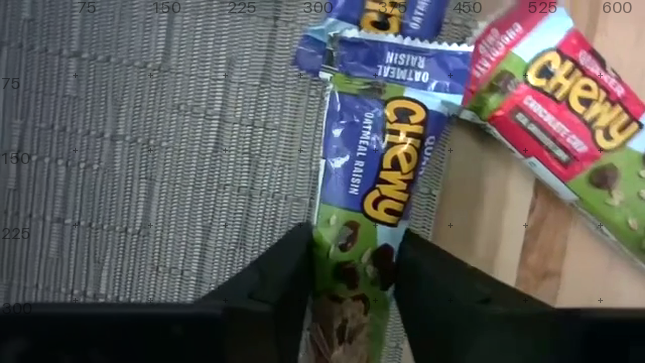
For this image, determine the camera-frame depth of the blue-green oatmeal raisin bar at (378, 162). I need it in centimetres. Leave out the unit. 8.5
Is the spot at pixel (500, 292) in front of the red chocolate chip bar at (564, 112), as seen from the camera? Yes
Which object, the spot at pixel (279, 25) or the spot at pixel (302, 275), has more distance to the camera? spot at pixel (279, 25)
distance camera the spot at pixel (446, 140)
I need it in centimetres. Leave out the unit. 11.0
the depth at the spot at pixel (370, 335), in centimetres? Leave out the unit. 9.2
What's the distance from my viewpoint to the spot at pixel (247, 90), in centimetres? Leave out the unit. 10.9
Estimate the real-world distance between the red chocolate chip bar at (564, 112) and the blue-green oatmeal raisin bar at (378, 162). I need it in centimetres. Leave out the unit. 5.4
